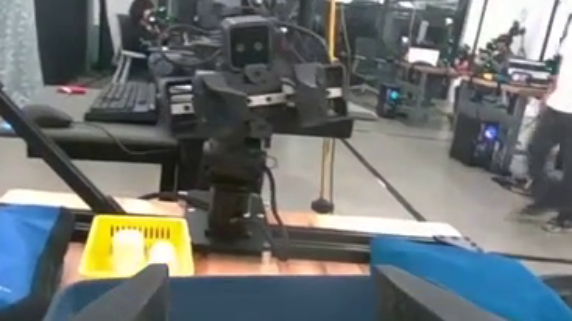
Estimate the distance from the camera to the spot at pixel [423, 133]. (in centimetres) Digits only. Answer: 594.3
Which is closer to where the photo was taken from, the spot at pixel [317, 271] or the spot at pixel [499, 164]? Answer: spot at pixel [317, 271]
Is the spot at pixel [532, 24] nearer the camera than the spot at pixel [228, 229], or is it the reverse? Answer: spot at pixel [228, 229]
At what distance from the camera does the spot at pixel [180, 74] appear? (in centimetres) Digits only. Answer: 49.7
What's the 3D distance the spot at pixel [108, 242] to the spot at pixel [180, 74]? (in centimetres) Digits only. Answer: 21.7
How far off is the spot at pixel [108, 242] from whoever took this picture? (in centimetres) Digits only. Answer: 56.3
